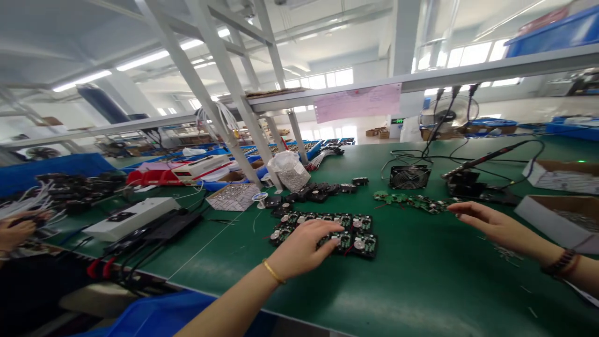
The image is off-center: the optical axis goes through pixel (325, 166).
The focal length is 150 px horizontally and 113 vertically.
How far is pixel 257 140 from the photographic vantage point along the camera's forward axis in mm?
538

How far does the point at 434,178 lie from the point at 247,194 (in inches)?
30.88

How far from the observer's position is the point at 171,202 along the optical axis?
2.085 feet

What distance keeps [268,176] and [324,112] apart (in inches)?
19.09

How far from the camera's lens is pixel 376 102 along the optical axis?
1.329 ft

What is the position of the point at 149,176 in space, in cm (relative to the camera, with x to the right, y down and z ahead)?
(-111.2, 8.6, 95.1)

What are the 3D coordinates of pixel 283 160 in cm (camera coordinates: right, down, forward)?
(-17.9, -2.8, 63.7)

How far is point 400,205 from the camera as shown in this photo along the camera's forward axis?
1.612ft

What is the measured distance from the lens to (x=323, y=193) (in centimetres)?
58.5

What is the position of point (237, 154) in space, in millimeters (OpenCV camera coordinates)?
(-357, -60, 607)

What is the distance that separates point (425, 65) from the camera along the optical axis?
14.29 inches

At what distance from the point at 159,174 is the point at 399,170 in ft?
4.482

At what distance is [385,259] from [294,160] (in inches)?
20.60

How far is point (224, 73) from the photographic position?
0.430 metres

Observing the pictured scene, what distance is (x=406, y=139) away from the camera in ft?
10.023

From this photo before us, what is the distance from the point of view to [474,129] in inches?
118.67
